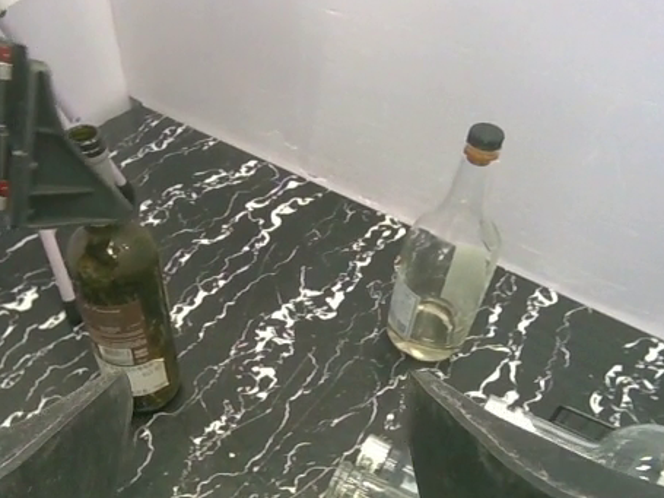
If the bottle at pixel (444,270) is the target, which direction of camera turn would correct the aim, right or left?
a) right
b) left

a)

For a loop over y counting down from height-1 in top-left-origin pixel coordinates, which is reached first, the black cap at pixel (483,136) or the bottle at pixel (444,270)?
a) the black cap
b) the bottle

b)

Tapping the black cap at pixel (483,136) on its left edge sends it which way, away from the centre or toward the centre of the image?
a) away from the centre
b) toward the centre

a)

